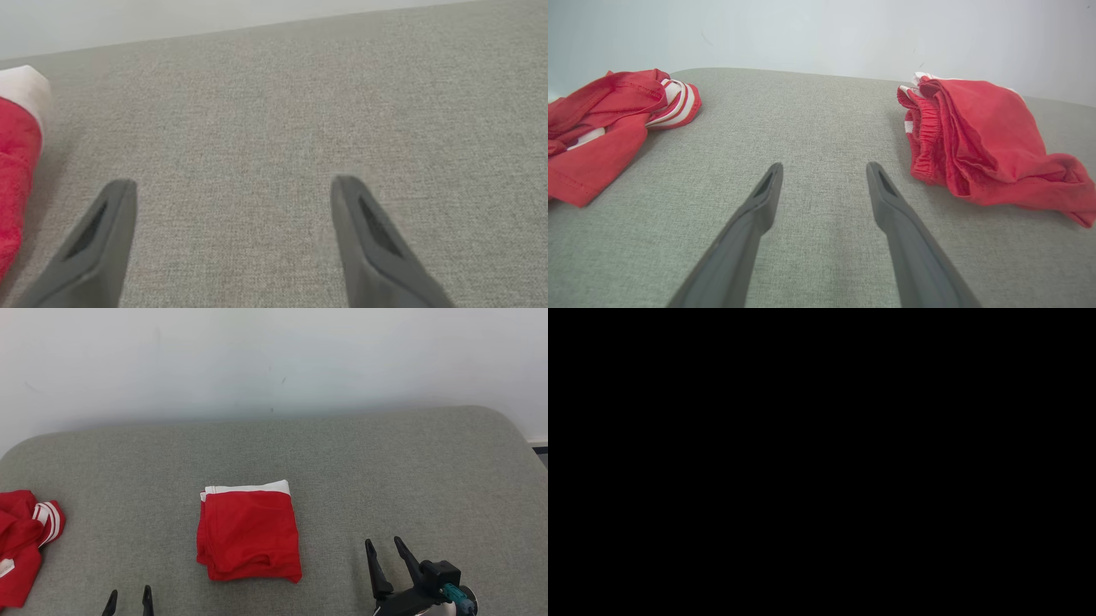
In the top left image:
The camera is separated from the surface at x=355, y=200 by 103 mm.
The z-distance from the camera to the surface at x=413, y=216 is 207 mm.
Looking at the surface at x=261, y=3 and the surface at x=402, y=197, what sits nearer the lens is the surface at x=402, y=197.
